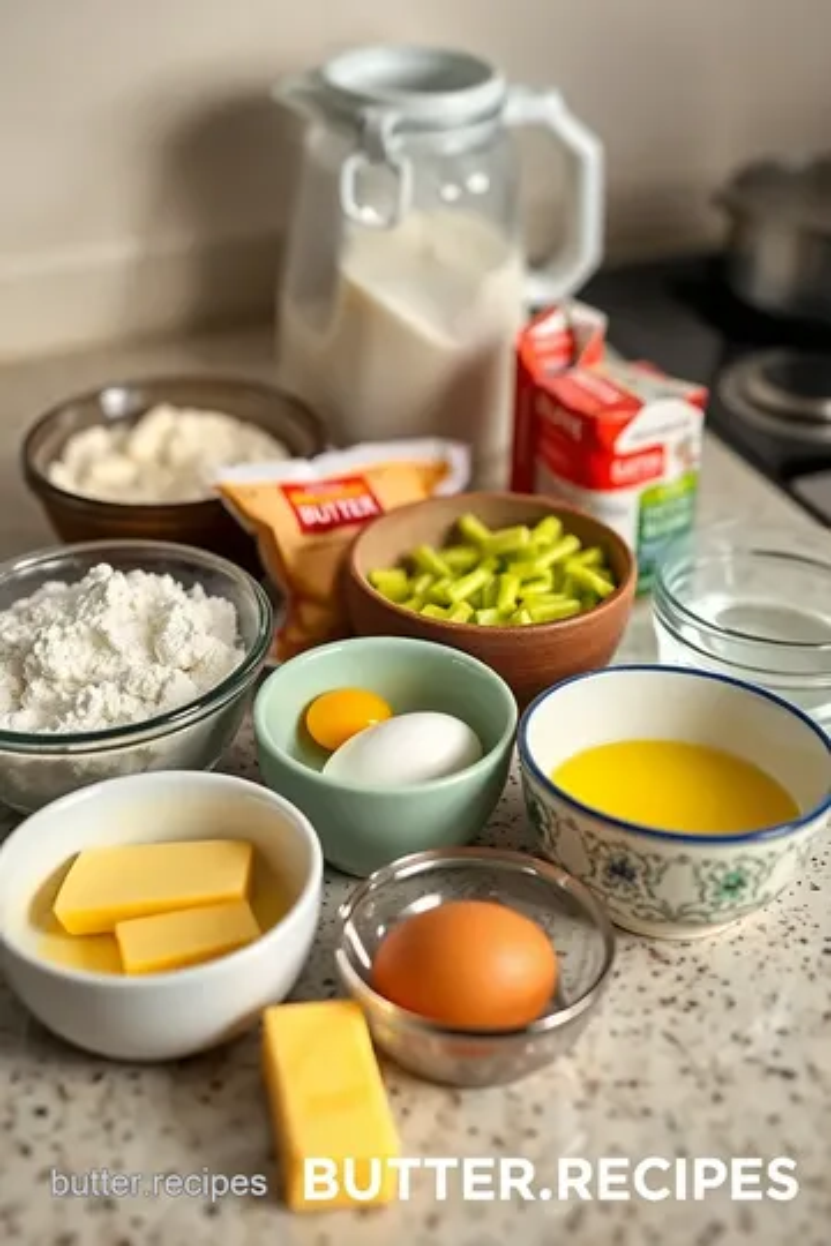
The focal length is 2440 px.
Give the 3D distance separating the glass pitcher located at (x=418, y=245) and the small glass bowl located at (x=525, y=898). ~34.7 centimetres.
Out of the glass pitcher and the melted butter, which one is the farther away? The glass pitcher.
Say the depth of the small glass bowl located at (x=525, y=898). ~87.6 centimetres.
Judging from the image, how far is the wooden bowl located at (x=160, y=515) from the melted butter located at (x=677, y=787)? ~26.0 centimetres.
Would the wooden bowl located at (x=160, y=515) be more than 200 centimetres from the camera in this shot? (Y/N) N.
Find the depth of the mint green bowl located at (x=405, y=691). ~95.2 centimetres.
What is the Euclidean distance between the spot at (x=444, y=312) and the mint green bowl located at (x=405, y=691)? ~22.0 centimetres.
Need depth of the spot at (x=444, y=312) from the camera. ~109.5 centimetres.
